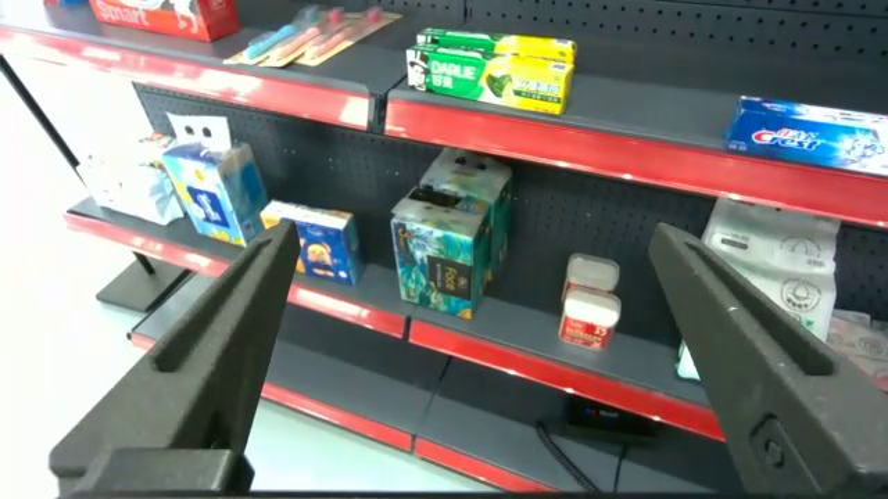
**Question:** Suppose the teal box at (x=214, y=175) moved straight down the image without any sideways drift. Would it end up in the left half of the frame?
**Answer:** yes

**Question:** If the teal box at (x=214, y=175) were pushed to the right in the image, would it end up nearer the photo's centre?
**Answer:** yes

